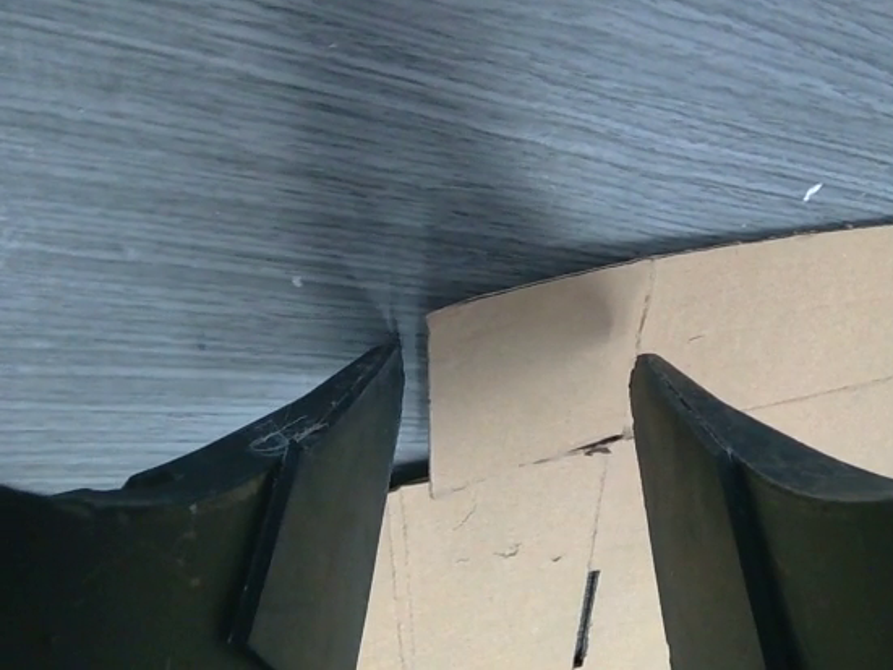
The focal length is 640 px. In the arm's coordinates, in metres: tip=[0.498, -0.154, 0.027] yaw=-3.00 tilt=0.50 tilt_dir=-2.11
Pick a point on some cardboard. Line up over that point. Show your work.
Cardboard: at (880, 344)
Going straight down, the gripper lands at: (497, 333)
Gap right in the image ≈ 0.130 m
Gap up in the image ≈ -0.027 m
Image right, in the arm's axes = (cos(yaw), sin(yaw)) = (cos(-3.00), sin(-3.00)) = (-0.990, -0.141)
Image up, in the arm's axes = (-sin(yaw), cos(yaw)) = (0.141, -0.990)
Move = gap right × image right + gap up × image up = 0.130 × (-0.990, -0.141) + (-0.027) × (0.141, -0.990) = (-0.133, 0.008) m
Target = tip + move = (0.498, -0.154) + (-0.133, 0.008) = (0.365, -0.146) m
Length of the move = √((-0.133)² + 0.008²) = 0.133 m
Lined up before moving (within 0.02 m)? 0.133 ≥ 0.02, so no
